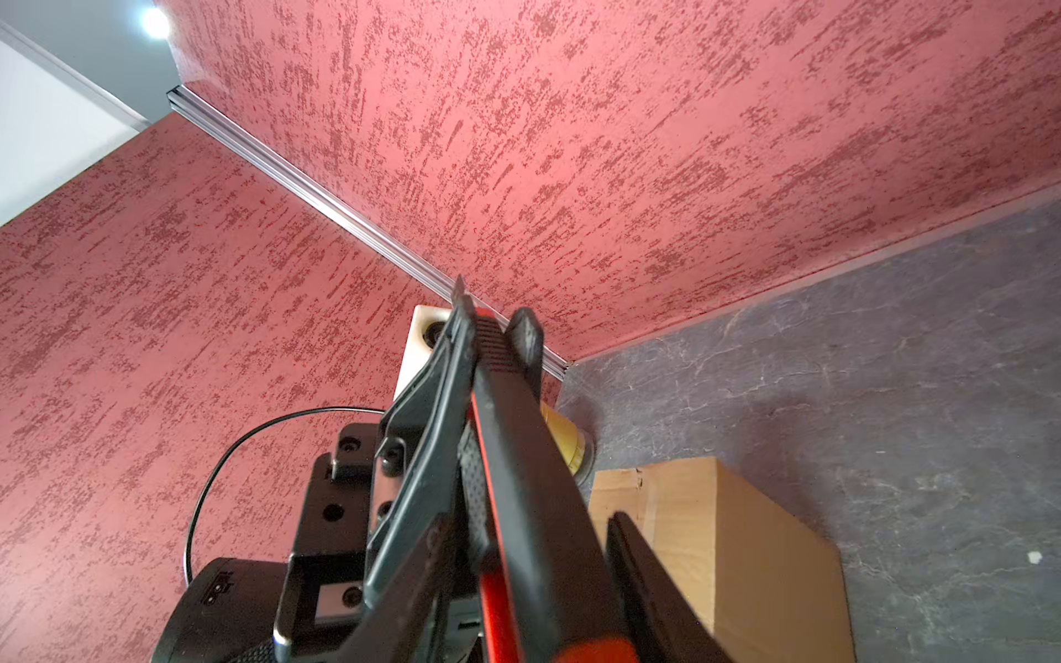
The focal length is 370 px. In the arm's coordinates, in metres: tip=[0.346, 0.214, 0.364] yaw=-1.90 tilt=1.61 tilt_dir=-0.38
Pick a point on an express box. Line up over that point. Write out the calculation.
Express box: at (717, 546)
Going straight down, the gripper lands: below the image
Offset right in the image ≈ -0.032 m
Offset up in the image ≈ 0.100 m
Image right, in the arm's axes = (cos(yaw), sin(yaw)) = (cos(-1.90), sin(-1.90)) = (-0.323, -0.946)
Image up, in the arm's axes = (-sin(yaw), cos(yaw)) = (0.946, -0.323)
Move = offset right × image right + offset up × image up = -0.032 × (-0.323, -0.946) + 0.100 × (0.946, -0.323) = (0.105, -0.002) m
Goal = tip + move = (0.346, 0.214) + (0.105, -0.002) = (0.451, 0.212) m
Distance to move = √(0.105² + (-0.002)²) = 0.105 m
Lined up already (within 0.02 m)? 0.105 ≥ 0.02, so no
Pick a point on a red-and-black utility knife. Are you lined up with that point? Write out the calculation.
Red-and-black utility knife: at (517, 459)
Going straight down, the gripper lands: below the image
Offset right in the image ≈ 0.026 m
Offset up in the image ≈ -0.010 m, ignoring height (the point only appears above the landing spot because of the viewpoint)
Image right, in the arm's axes = (cos(yaw), sin(yaw)) = (cos(-1.90), sin(-1.90)) = (-0.323, -0.946)
Image up, in the arm's axes = (-sin(yaw), cos(yaw)) = (0.946, -0.323)
Move = offset right × image right + offset up × image up = 0.026 × (-0.323, -0.946) + (-0.010) × (0.946, -0.323) = (-0.018, -0.021) m
Goal = tip + move = (0.346, 0.214) + (-0.018, -0.021) = (0.328, 0.193) m
Distance to move = √((-0.018)² + (-0.021)²) = 0.028 m
Lined up (within 0.02 m)? 0.028 ≥ 0.02, so no
